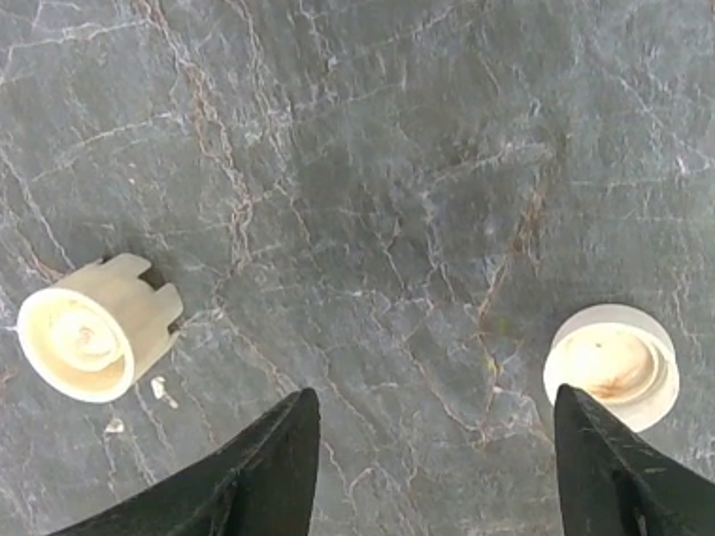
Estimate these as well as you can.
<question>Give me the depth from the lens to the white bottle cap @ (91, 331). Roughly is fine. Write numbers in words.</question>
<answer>seven inches</answer>
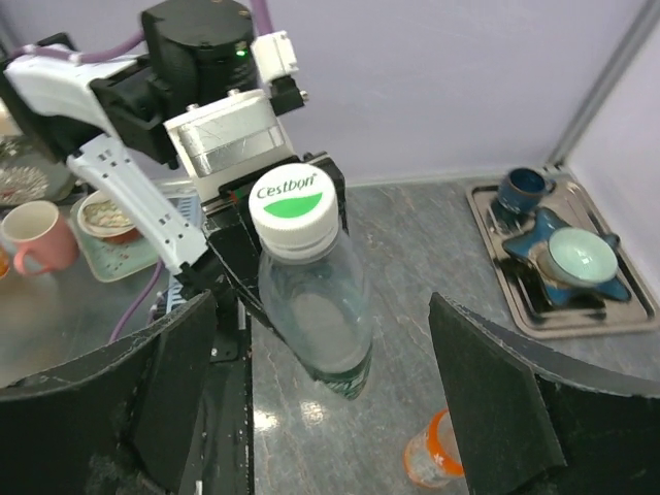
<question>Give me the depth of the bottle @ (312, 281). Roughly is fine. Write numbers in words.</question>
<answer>seven inches</answer>
